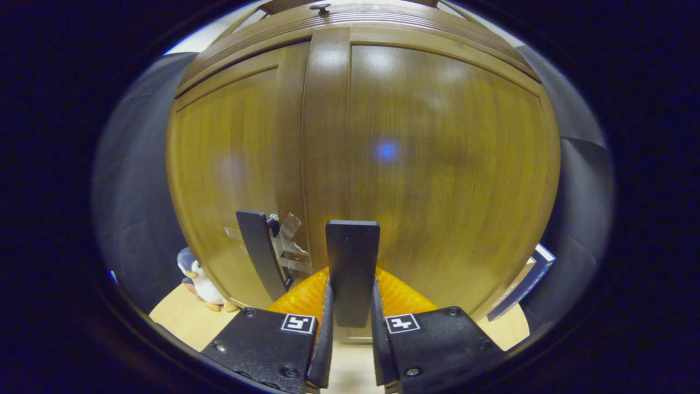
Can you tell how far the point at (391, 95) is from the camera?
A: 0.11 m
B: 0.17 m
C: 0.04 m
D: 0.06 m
A: 0.11 m
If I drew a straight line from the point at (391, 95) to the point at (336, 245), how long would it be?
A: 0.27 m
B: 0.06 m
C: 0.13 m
C: 0.13 m
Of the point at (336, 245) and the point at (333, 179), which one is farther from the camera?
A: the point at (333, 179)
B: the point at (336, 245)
A: the point at (333, 179)
